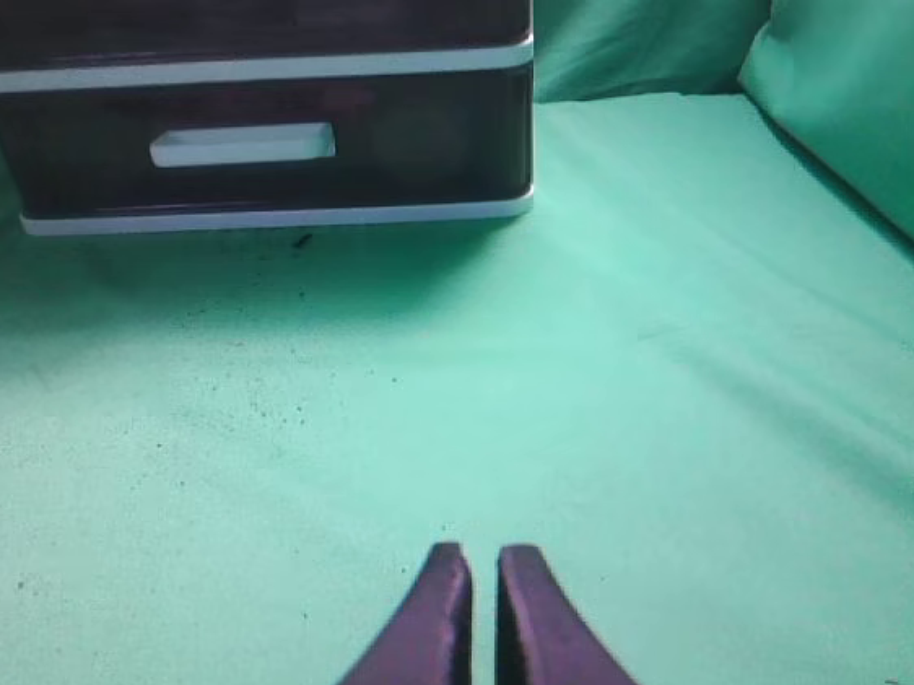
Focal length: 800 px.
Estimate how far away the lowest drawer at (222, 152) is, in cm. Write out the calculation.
True span ≈ 31.4 cm
Opposite edges: (10, 165), (530, 135)
Apparent span = √((530 − 10)² + (165 − 135)²) = 521 px
Depth = focal length × true span ÷ apparent span = 800 × 31.4 ÷ 521 = 48.2 cm
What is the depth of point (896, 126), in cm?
43.6
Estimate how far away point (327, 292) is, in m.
0.441
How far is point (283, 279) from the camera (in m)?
0.455
